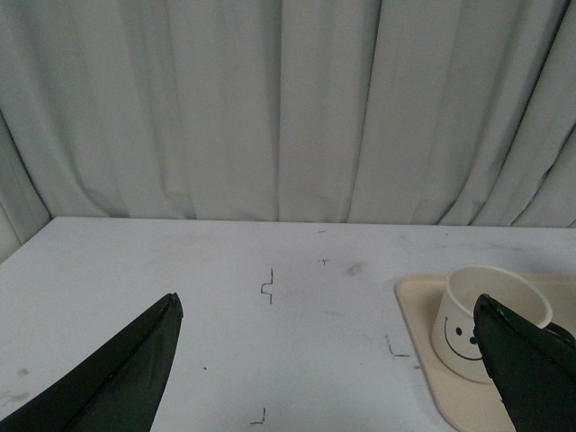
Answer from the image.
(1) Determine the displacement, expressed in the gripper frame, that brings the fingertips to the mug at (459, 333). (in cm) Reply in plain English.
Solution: Looks like 15.6 cm to the right, 19.5 cm down and 16.5 cm forward.
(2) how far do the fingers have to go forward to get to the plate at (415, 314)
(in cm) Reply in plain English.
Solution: 24.8 cm ahead.
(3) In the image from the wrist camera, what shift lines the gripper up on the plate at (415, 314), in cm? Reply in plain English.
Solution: 14.9 cm to the right and 25.2 cm down, then it's aligned.
